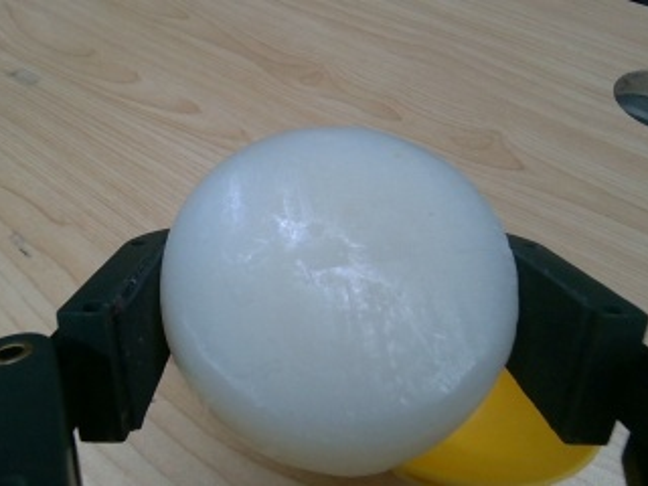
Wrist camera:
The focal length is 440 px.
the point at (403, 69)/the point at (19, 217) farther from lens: the point at (403, 69)
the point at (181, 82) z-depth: 256 mm
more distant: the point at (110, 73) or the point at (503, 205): the point at (110, 73)
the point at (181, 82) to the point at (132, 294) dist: 220 mm
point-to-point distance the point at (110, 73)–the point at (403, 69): 178 mm
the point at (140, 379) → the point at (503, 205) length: 189 mm
